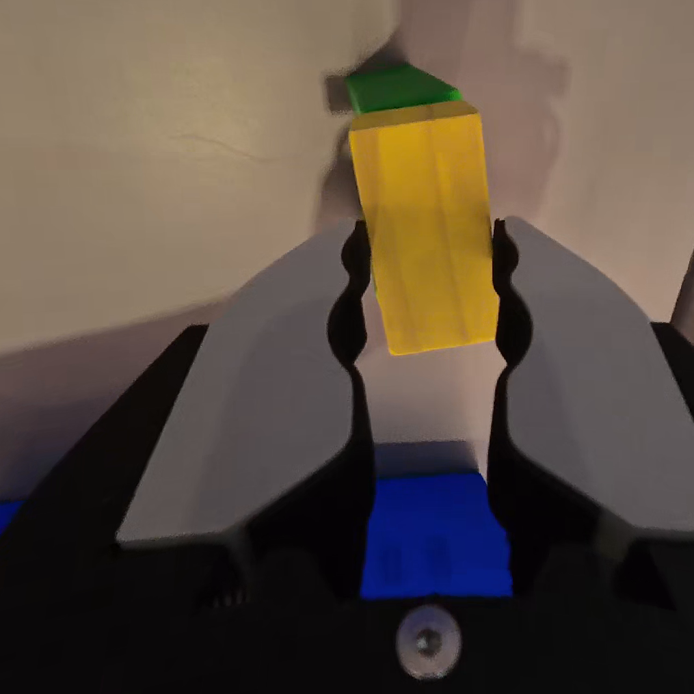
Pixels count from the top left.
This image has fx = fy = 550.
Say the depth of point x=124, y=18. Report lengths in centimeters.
around 21.0 centimeters
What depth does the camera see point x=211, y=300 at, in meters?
around 0.276 meters
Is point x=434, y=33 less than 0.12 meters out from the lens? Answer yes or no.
no
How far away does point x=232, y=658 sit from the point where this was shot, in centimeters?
around 5.7 centimeters
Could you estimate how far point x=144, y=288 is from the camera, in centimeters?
around 27.2 centimeters
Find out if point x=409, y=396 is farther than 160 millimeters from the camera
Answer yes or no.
yes
